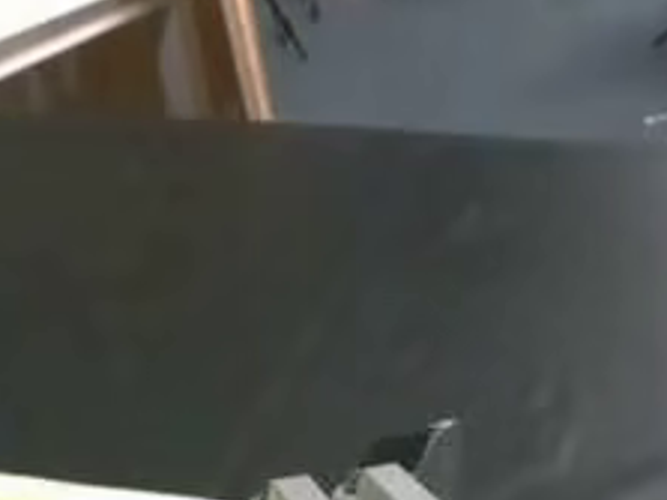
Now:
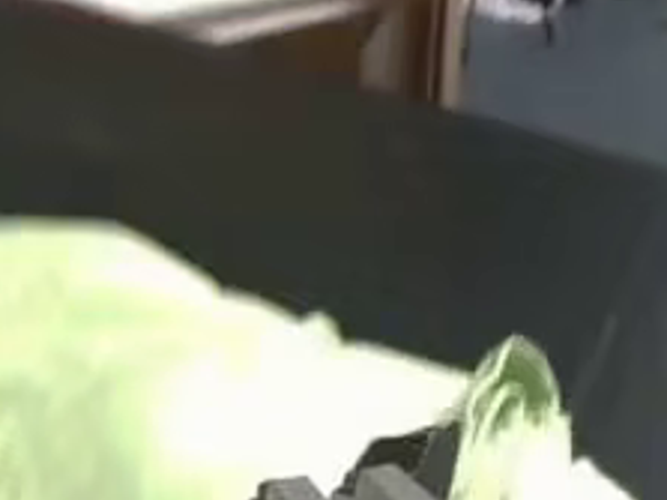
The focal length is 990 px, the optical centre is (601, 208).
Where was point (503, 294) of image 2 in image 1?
[207, 316]
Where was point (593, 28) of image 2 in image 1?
out of view
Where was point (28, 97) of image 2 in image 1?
out of view
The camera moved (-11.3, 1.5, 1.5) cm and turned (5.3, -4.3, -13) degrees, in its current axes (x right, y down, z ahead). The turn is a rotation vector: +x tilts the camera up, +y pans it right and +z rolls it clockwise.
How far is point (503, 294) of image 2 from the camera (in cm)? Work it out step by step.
Match in image 1: (207, 316)
Lens distortion: small
With the camera's turn undone = (207, 316) rotated by (-5.3, 4.3, 13) degrees = (263, 323)
Shift in x = 263 − 503 = -240 px
Pixels from centre = 263 − 601 = -338 px
Depth = (focal length × move right − pixels from centre × move ahead) ÷ shift = (990 × (-11.3) − (-338) × 1.5) ÷ (-240) = (-11187 − (-507)) ÷ (-240) = -10680 ÷ (-240) = 44.5 cm
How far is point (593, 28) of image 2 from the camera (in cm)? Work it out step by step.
Match in image 1: out of view, so can't triangulate
Estimated depth ≈ 484.1 cm
